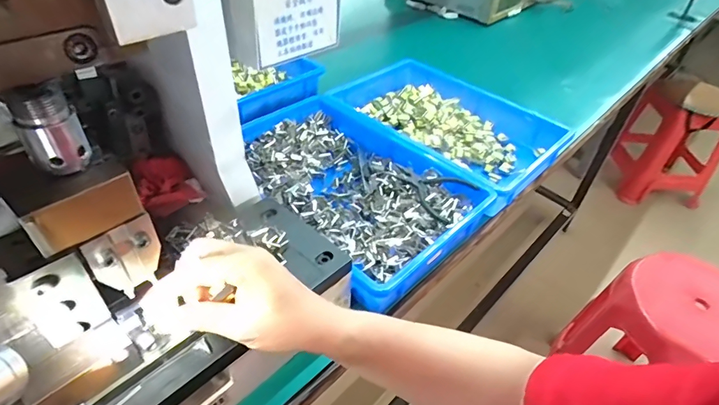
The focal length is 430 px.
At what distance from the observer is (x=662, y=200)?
1687 mm

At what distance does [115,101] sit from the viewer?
0.460 meters

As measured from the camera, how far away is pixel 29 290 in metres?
0.230

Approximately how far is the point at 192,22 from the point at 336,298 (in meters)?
0.308

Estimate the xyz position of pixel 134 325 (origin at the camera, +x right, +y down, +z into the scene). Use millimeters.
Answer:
(-163, 89, 315)

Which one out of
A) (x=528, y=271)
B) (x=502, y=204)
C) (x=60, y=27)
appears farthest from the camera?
(x=528, y=271)

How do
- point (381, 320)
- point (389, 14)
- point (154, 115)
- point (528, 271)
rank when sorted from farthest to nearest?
point (528, 271), point (389, 14), point (154, 115), point (381, 320)

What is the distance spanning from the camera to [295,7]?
424 mm

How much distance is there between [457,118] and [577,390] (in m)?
0.539

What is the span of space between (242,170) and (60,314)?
266mm

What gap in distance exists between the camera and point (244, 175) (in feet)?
1.622

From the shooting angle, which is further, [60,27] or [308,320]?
[308,320]

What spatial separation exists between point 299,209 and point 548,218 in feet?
4.062

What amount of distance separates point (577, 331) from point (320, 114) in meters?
0.800

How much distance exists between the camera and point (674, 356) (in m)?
0.747

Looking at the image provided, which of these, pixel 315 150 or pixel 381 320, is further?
pixel 315 150

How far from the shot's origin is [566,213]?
5.030 feet

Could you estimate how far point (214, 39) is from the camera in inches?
15.79

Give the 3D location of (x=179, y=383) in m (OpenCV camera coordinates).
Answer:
(-0.140, 0.141, 0.336)

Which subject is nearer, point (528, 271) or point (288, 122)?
point (288, 122)

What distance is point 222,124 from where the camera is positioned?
0.451 m

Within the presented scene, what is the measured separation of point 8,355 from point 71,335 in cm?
7.5

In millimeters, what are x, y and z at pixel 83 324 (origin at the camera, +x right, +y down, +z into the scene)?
(-168, 75, 266)
